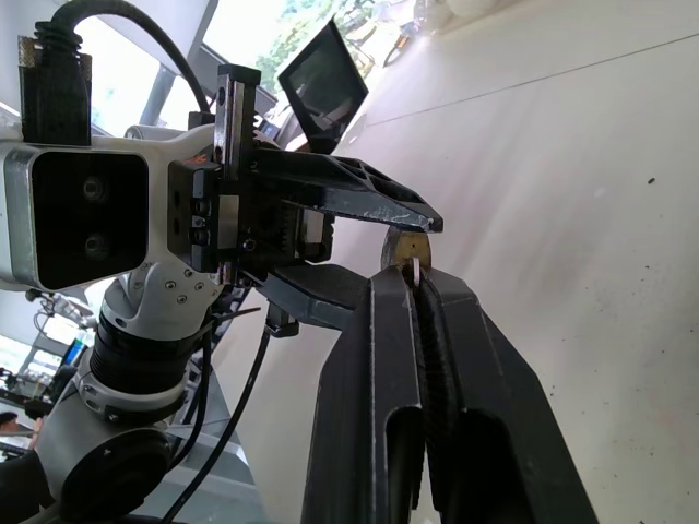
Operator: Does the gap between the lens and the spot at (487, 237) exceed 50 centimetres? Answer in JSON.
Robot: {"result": false}
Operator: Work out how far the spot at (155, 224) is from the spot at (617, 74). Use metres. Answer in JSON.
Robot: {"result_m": 0.283}
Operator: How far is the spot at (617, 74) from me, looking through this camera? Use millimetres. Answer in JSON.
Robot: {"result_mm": 266}
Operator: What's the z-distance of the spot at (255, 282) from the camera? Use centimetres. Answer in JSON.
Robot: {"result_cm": 15.8}
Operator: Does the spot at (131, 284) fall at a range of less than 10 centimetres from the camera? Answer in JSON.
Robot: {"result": false}
